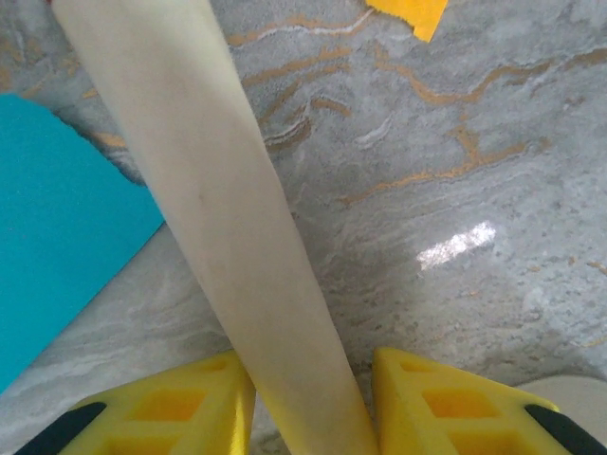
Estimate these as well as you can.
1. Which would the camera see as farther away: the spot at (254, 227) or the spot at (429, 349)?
spot at (429, 349)
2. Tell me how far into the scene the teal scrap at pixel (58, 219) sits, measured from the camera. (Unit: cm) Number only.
7.9
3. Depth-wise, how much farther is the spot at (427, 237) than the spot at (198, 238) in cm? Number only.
2.2
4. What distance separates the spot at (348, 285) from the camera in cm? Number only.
9.0
